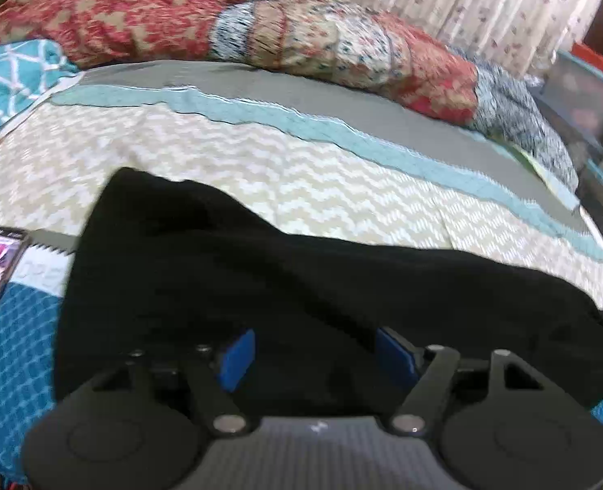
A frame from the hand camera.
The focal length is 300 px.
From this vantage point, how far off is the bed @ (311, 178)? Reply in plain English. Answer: The photo places the bed @ (311, 178) at a depth of 350 mm.
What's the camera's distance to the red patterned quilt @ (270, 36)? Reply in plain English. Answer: From where the picture was taken, the red patterned quilt @ (270, 36) is about 519 mm away.
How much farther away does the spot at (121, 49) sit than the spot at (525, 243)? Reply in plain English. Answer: Taking the spot at (525, 243) as the reference, the spot at (121, 49) is farther away by 78 mm.
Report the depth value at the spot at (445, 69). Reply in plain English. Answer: From the viewpoint of this photo, the spot at (445, 69) is 582 mm away.
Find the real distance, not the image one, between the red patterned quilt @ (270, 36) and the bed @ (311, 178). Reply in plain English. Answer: The vector from the red patterned quilt @ (270, 36) to the bed @ (311, 178) has a length of 403 mm.
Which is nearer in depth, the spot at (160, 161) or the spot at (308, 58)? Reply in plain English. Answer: Depth-wise, of the spot at (160, 161) and the spot at (308, 58), the nearer is the spot at (160, 161).
